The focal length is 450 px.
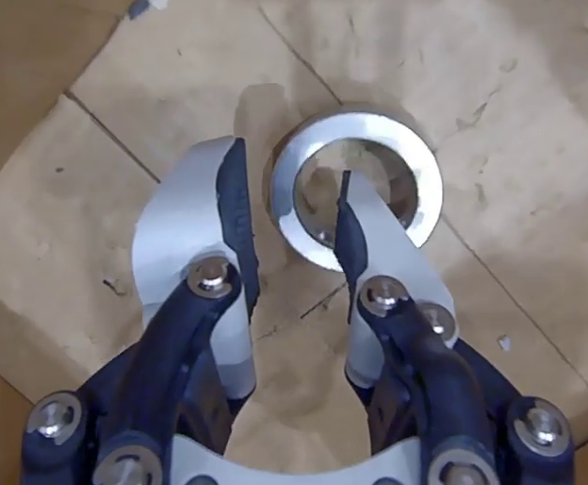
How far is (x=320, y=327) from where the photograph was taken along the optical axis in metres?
0.163

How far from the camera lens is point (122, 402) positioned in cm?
7.1

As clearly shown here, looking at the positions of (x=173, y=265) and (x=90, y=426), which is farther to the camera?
(x=173, y=265)

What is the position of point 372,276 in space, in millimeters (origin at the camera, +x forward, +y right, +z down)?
(96, 16, 7)

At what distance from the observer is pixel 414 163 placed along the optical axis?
0.129 m

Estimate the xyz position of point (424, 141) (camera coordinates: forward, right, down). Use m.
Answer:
(0.133, 0.039, -0.030)

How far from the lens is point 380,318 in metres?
0.087

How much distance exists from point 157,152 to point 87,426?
93mm

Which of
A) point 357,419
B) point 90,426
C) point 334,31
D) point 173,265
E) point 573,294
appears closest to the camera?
point 90,426

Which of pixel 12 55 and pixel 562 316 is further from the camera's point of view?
pixel 562 316

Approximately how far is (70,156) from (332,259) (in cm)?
9.3

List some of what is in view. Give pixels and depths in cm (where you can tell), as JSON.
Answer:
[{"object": "box floor", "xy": [553, 73], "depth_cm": 12.2}, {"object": "silver metal ring", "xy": [427, 188]}]

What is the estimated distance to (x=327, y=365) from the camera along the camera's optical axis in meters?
0.169

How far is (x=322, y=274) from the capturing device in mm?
155

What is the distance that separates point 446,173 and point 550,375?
8.4 cm

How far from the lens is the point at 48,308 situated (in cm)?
17.2

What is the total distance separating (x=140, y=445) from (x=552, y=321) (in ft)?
0.458

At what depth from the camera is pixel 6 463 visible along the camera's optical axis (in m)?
0.162
